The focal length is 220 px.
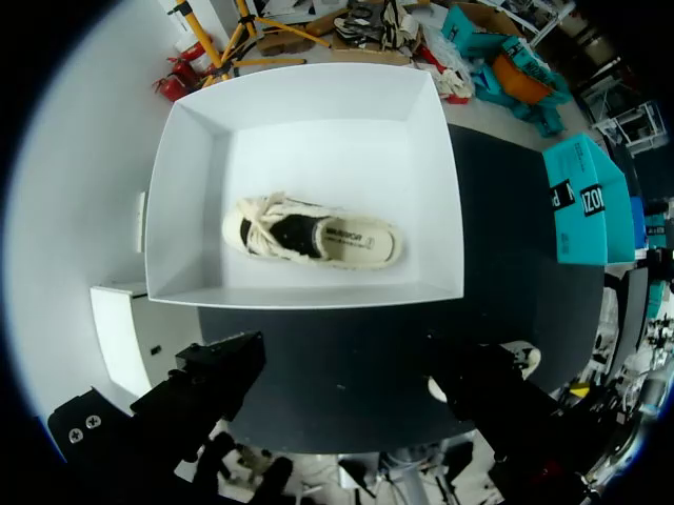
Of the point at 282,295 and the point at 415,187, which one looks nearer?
the point at 282,295

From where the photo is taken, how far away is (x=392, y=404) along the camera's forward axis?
1.137 feet

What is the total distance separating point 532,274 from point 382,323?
348 millimetres

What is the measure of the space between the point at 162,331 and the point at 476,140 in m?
1.133

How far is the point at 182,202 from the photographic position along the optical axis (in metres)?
0.274

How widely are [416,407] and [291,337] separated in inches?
11.06

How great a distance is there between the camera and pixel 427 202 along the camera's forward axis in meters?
0.290

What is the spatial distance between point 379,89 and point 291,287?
0.333 meters

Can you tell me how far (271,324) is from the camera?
1.122ft

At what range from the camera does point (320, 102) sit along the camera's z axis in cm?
28.9

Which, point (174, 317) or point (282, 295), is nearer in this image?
point (282, 295)

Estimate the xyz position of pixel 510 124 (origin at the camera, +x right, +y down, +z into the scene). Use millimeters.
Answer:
(1197, -959, 1032)

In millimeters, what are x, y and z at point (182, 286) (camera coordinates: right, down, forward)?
(-248, 44, 277)

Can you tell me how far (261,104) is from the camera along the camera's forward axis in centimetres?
27.5

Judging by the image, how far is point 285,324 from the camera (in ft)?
1.123

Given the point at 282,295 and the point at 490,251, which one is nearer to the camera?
the point at 282,295

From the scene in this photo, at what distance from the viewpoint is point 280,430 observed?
1.136ft
